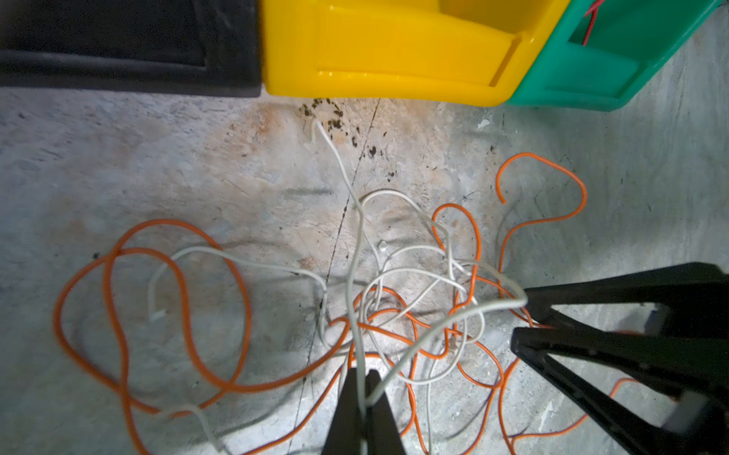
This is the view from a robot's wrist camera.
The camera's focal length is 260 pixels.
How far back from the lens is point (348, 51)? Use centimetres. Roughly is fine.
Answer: 9
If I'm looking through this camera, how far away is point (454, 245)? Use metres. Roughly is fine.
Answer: 0.16
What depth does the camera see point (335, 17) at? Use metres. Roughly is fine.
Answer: 0.08
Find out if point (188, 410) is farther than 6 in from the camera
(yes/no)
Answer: No.
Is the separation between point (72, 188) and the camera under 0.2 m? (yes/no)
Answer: Yes.
